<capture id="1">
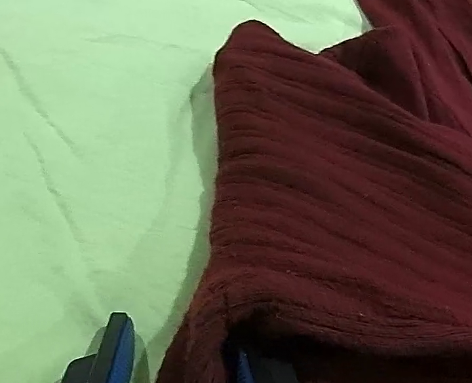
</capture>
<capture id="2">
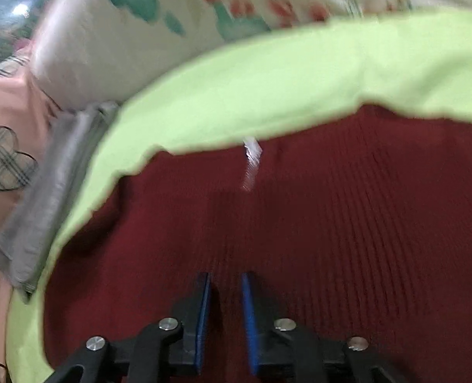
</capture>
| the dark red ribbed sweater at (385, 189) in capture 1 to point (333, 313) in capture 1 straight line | 7cm |
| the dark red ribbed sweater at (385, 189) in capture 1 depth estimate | 16cm |
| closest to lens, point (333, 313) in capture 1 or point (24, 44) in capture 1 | point (333, 313) in capture 1 |
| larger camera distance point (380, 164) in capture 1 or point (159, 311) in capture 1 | point (380, 164) in capture 1 |
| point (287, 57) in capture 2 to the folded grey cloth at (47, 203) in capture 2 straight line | 53cm |
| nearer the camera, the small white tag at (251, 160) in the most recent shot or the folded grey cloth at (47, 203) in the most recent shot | the small white tag |
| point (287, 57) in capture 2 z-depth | 28cm |
